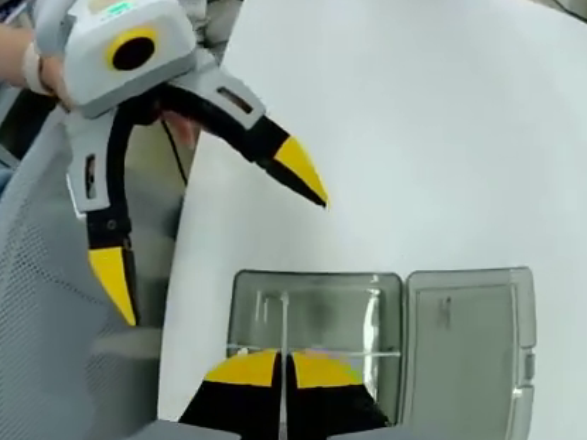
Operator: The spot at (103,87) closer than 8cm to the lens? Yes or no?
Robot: no
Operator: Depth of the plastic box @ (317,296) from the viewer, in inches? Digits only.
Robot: 9.2
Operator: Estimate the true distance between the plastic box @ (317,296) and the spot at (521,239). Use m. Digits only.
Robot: 0.201
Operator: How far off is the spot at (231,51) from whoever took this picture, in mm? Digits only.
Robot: 382
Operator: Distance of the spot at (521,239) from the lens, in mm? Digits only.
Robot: 224
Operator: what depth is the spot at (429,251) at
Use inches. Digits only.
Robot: 9.3
